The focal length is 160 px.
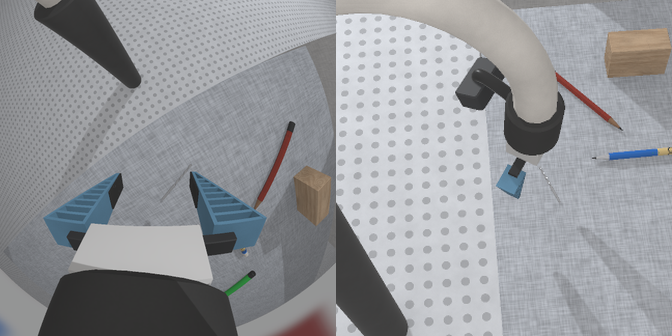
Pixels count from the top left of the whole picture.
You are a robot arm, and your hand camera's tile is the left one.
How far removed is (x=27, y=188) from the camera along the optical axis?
874 mm

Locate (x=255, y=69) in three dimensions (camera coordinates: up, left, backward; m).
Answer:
(0.124, -0.110, -0.149)

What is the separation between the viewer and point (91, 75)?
2.226 feet

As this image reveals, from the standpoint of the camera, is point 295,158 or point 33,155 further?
point 33,155

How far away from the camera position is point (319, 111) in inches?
6.40

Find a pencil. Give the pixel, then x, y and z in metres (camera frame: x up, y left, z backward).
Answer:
(276, 164), at (0.005, -0.150, -0.181)

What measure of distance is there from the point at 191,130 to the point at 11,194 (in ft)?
5.350

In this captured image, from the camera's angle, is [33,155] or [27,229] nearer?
[27,229]

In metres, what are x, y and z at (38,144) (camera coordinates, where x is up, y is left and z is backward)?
(0.152, 0.851, -0.780)

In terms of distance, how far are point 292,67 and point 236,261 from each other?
1.142 ft

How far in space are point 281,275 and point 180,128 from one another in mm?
496

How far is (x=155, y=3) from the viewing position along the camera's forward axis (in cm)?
54.6

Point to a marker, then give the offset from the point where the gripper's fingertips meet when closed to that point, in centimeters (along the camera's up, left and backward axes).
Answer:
(240,283), offset (-25.3, -17.8, -12.5)

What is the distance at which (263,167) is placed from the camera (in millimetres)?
189

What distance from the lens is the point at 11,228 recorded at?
3.339ft

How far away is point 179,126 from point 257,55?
937mm

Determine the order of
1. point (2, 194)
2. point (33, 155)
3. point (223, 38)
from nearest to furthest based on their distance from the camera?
point (223, 38), point (33, 155), point (2, 194)

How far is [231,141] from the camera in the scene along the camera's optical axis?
17.8 centimetres

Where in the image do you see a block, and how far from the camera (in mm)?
(312,194), 155 mm

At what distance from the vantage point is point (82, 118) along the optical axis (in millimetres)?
751
